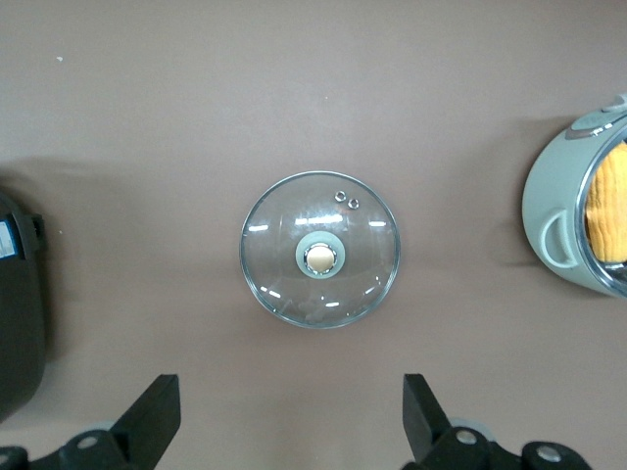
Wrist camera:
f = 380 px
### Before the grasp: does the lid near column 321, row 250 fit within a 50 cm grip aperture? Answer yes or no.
Yes

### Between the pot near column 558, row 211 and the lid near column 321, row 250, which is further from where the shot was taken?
lid

